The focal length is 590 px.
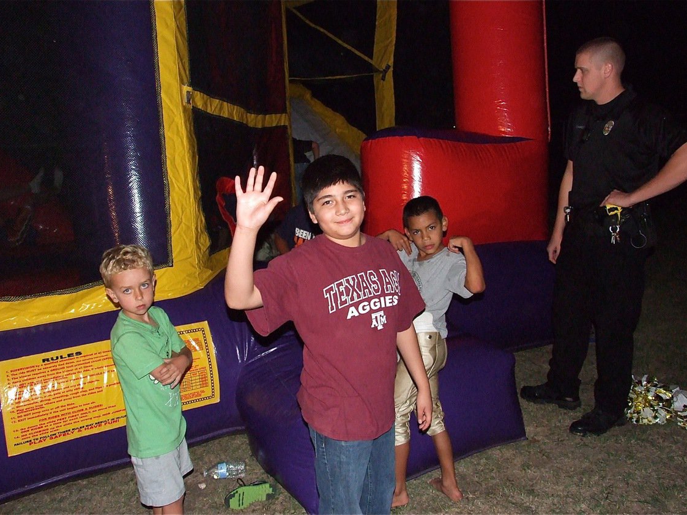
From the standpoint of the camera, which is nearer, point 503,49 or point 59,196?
point 59,196

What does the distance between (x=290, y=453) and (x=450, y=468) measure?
0.76 meters

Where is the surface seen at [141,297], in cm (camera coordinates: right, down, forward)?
(-81, 16, 238)

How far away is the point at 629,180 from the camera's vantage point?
10.4 ft

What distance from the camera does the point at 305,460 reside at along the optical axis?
2.66m

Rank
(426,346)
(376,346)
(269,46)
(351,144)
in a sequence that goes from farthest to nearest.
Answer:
(351,144) → (269,46) → (426,346) → (376,346)

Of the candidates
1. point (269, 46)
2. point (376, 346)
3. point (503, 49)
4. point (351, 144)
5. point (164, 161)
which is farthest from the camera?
point (351, 144)

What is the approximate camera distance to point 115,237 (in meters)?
3.13

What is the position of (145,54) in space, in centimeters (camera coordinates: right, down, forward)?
(-103, -105, 306)

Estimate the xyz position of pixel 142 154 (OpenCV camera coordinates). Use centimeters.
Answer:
(-105, -54, 310)

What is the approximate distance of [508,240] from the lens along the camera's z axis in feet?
14.4

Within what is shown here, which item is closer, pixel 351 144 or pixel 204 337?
pixel 204 337

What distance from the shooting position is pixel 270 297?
5.94 feet

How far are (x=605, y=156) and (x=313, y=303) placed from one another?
216cm

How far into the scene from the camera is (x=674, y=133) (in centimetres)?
299

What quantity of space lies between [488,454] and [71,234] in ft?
8.50

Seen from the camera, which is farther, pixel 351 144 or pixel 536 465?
pixel 351 144

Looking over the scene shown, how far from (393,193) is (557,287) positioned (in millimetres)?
1215

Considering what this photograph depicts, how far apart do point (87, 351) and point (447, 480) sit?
6.10 ft

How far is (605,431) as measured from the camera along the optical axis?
129 inches

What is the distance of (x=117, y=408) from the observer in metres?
2.93

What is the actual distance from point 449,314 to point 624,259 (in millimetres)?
1164

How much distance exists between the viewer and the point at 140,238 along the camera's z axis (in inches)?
124
